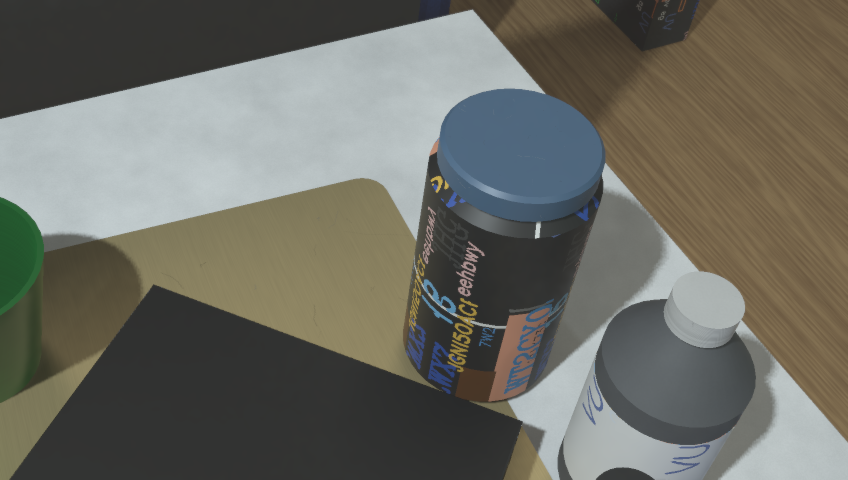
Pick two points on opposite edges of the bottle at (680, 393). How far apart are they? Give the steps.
Actual size ≈ 6.5 cm
Endpoints: (594, 360), (740, 416)
Apparent size = sqrt((740 - 594)^2 + (416 - 360)^2) = 156 px
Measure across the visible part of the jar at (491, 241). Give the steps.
Actual size ≈ 7.7 cm
Endpoints: (420, 218), (577, 270)
Apparent size = sqrt((577 - 420)^2 + (270 - 218)^2) = 165 px
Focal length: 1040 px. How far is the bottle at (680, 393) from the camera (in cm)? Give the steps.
Distance from the camera = focal length * actual size / apparent size = 1040 * 6.5 / 156 = 43.3 cm
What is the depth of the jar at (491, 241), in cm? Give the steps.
Distance from the camera = focal length * actual size / apparent size = 1040 * 7.7 / 165 = 48.5 cm
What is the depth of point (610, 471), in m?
0.382
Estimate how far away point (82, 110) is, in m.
0.663
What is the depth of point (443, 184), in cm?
45.7
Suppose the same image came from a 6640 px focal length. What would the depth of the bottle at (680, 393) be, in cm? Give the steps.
Distance from the camera = focal length * actual size / apparent size = 6640 * 6.5 / 156 = 276.7 cm
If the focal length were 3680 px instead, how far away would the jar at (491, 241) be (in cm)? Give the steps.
Distance from the camera = focal length * actual size / apparent size = 3680 * 7.7 / 165 = 171.7 cm
